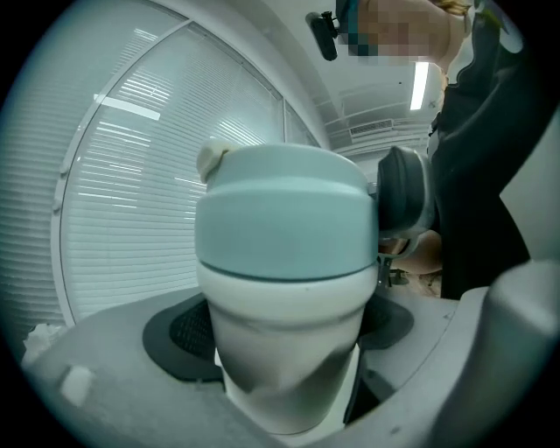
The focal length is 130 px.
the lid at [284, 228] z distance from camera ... 5.0 centimetres.
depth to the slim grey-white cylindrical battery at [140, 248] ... Not in view.
